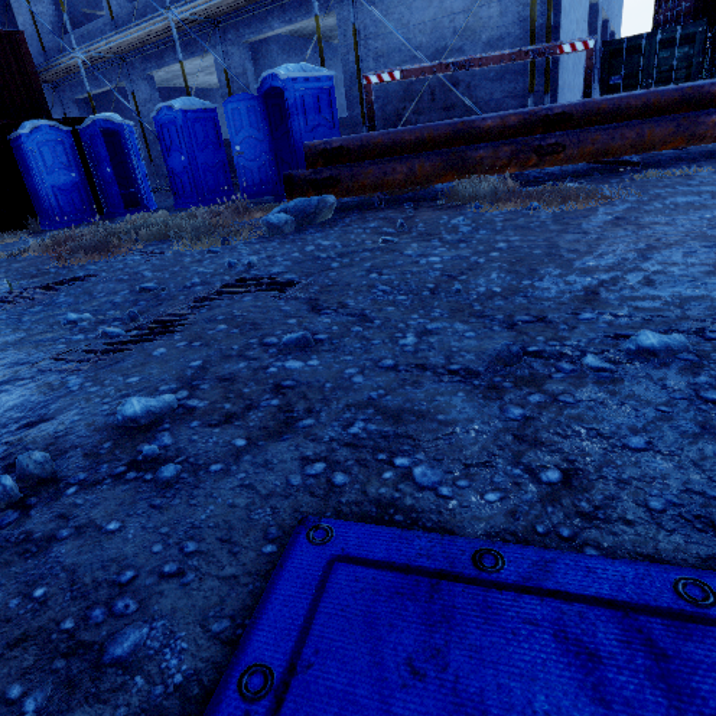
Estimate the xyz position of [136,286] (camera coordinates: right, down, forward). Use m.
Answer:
(-2.17, -0.70, 4.35)

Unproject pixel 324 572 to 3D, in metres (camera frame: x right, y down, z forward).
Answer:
(-0.08, 0.50, 1.11)

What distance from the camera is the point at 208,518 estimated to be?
1346 mm

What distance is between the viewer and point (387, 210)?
636cm

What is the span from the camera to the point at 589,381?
5.87ft

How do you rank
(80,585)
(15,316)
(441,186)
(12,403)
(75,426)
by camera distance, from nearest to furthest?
(80,585)
(75,426)
(12,403)
(15,316)
(441,186)

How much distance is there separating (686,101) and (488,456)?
320 inches

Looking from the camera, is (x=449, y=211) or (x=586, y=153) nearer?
(x=449, y=211)

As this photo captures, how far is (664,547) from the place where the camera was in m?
1.12

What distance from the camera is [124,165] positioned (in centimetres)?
1194

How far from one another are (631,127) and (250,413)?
7.54 m

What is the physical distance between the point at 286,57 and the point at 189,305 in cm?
1357

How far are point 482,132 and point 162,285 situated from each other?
17.5 ft

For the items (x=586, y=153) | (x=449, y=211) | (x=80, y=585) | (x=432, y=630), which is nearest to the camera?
(x=432, y=630)

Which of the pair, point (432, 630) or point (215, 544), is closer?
point (432, 630)

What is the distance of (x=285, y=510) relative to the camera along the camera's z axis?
135 cm

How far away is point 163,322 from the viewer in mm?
3187

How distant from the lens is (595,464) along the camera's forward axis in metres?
1.39

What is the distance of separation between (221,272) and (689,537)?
155 inches

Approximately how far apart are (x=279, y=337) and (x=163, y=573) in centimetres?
154

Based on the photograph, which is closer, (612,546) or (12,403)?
(612,546)

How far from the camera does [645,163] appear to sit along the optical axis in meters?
7.17

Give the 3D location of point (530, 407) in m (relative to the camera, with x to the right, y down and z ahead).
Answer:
(0.60, 0.17, 1.68)
